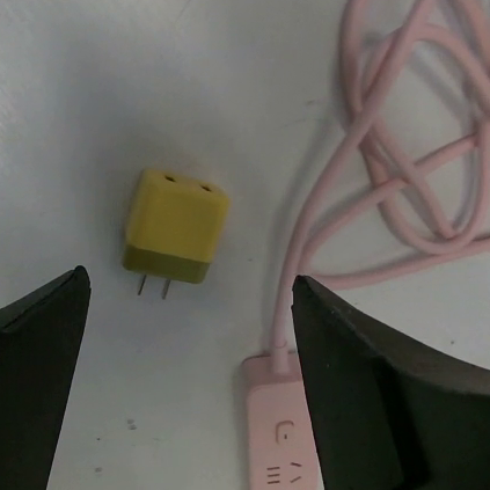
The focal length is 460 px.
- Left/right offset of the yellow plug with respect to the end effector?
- left by 0.8 centimeters
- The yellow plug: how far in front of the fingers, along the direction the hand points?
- 5.2 centimeters
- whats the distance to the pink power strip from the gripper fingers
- 18.6 centimeters
